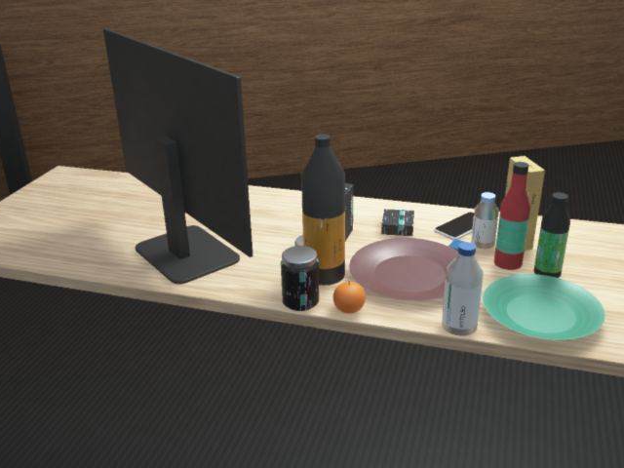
How far is the bottle at x=325, y=211 located from the phone at x=456, y=226 (metres)? 0.4
How far is the monitor at x=186, y=154 located from the surface at x=574, y=250 (metres)? 0.9
How far is the box at x=398, y=222 located from the surface at x=348, y=293 (metres)? 0.4
How far is the surface at x=306, y=182 located from the surface at x=472, y=302 (metres)? 0.4
How far is the surface at x=114, y=186 located from the surface at x=553, y=283 (metres)? 1.2
Is distance camera to the phone at x=456, y=226 smaller than 3 meters? Yes.
Say the depth of the box at x=398, y=222. I need it in metres. 1.6
For the surface at x=306, y=182 and the surface at x=574, y=250, which is farther from the camera? surface at x=574, y=250
